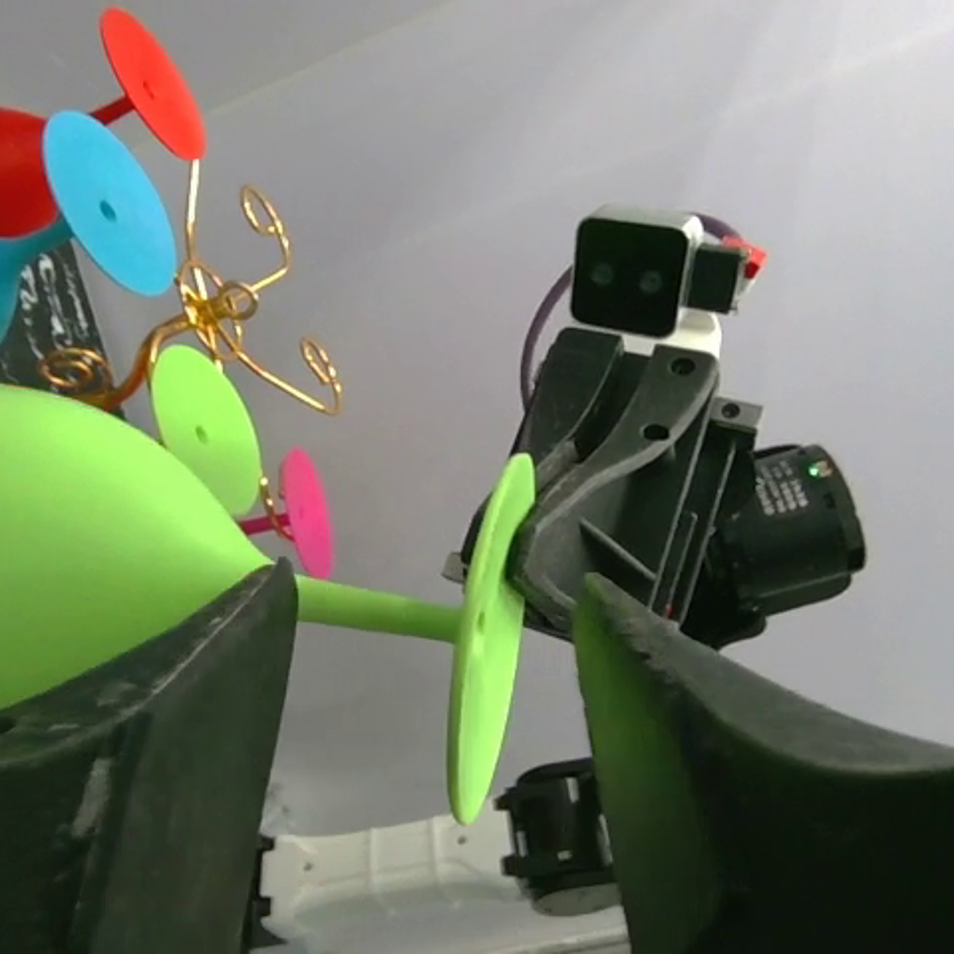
Relative to the end effector, the stem near column 336, row 605 falls on the left.
Seen from the camera, the stem near column 336, row 605 lies at a depth of 6.4 in.
